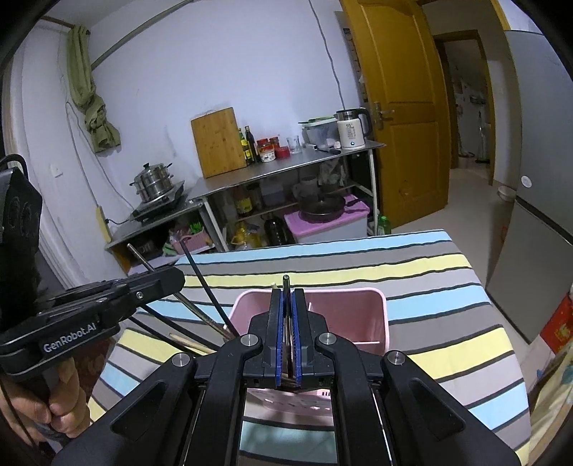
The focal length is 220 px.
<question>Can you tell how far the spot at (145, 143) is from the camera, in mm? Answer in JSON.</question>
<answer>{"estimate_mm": 1243}</answer>
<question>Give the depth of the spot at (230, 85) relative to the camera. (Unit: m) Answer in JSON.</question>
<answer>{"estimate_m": 1.199}</answer>
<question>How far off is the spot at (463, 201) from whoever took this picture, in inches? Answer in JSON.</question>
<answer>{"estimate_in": 66.0}</answer>
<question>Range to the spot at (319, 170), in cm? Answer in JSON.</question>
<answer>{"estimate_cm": 152.2}</answer>
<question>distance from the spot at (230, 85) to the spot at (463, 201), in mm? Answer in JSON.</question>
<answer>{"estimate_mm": 2337}</answer>
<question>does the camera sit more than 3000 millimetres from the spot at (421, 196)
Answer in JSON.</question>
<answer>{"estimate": false}</answer>
